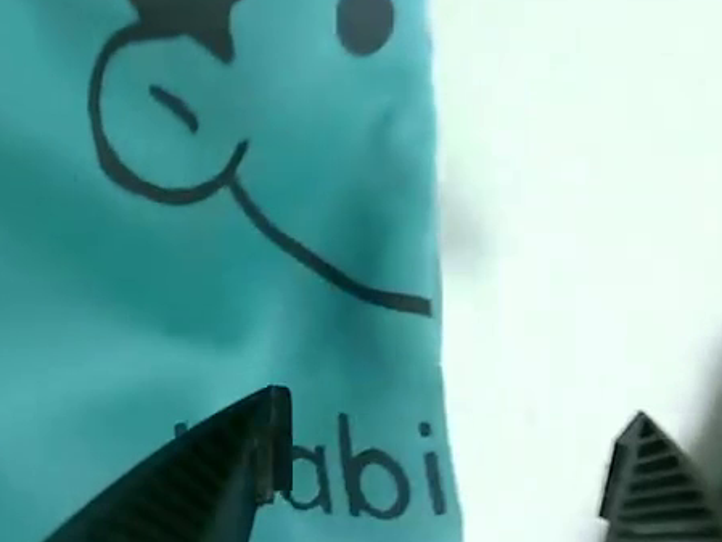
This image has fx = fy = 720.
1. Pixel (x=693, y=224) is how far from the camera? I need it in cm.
15.6 cm
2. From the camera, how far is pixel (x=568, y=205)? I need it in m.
0.152 m
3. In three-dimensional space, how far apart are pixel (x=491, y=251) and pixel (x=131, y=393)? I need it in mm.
79 mm
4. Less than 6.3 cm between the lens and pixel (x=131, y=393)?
no
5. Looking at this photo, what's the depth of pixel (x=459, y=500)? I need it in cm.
15.9 cm
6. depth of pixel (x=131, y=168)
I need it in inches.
5.4 in
